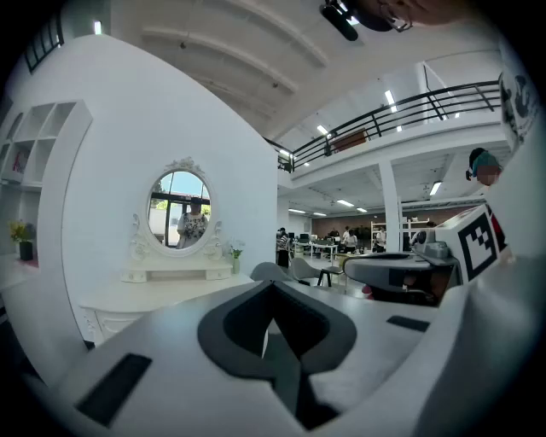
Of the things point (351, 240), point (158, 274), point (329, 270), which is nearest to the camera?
point (158, 274)

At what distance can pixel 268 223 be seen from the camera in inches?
51.94

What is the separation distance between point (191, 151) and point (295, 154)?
389.1 cm

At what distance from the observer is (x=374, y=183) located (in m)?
2.96

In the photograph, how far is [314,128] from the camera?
12.557ft

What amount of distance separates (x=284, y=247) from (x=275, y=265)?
2.94 meters

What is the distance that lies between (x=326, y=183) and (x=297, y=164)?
122.7 centimetres

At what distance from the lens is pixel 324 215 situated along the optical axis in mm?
5213

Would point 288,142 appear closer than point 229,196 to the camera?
No

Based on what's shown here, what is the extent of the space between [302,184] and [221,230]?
3317mm

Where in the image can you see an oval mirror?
(177, 207)

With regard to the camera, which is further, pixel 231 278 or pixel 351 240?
pixel 351 240

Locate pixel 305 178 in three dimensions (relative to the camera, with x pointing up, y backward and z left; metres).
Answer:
(1.209, -3.712, -0.960)

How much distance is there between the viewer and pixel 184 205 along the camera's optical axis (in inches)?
33.48

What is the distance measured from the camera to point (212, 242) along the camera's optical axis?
916mm

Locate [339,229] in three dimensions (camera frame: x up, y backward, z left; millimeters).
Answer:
(-445, -5291, -2900)

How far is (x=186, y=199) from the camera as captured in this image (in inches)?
33.81

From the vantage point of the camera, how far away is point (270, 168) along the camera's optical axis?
1399 mm
